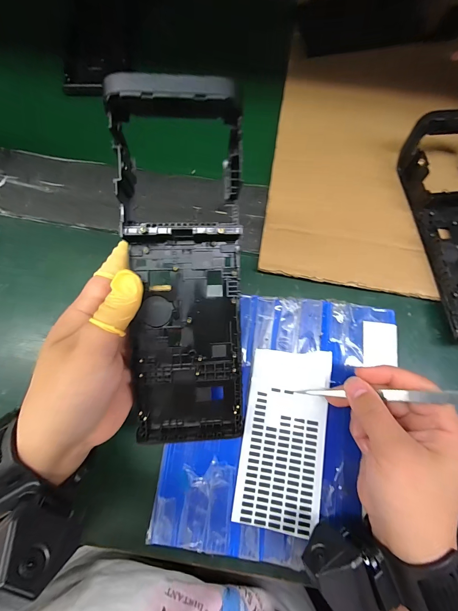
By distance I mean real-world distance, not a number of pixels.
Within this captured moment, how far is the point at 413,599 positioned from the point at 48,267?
1.307 ft

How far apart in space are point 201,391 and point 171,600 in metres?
0.128

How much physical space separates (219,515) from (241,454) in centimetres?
4.7

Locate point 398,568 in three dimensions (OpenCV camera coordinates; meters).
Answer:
(0.100, 0.156, 0.166)

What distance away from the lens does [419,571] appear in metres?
0.159

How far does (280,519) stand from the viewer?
8.46 inches

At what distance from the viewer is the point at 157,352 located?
0.640 feet

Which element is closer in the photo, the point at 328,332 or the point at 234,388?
the point at 234,388

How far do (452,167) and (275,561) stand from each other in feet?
1.362

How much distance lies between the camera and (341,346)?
25.0cm

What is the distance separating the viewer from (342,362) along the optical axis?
0.246 metres

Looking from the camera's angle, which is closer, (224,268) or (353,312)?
(224,268)

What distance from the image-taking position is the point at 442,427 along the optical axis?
0.174 m

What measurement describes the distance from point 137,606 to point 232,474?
9.2 cm

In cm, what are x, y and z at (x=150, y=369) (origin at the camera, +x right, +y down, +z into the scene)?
(-5.5, 4.5, 19.4)

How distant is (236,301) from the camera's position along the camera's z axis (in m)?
0.196

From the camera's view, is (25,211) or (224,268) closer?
(224,268)

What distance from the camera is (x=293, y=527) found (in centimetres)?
21.3

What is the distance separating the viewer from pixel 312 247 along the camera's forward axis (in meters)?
0.275

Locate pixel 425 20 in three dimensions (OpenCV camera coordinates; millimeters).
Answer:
(256, -372, 365)

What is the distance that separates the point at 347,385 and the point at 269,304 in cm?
9.3

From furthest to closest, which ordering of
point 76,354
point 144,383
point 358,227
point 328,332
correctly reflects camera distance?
point 358,227, point 328,332, point 144,383, point 76,354

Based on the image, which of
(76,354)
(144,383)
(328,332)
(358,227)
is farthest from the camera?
(358,227)
